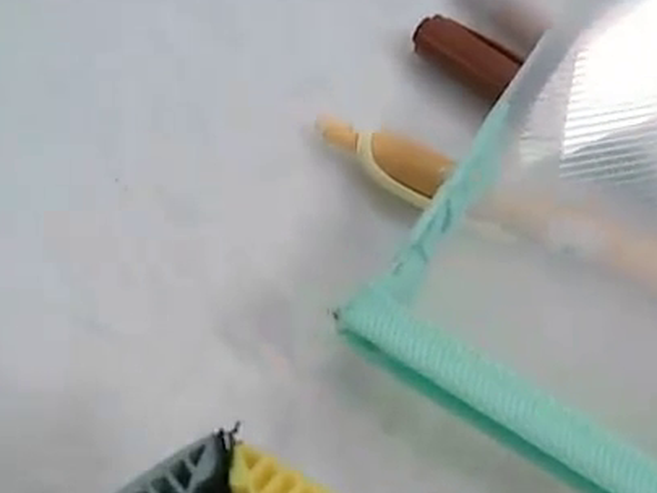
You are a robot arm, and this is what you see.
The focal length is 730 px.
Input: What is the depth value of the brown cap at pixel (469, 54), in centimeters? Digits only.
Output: 19.0
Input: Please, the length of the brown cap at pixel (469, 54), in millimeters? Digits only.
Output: 29
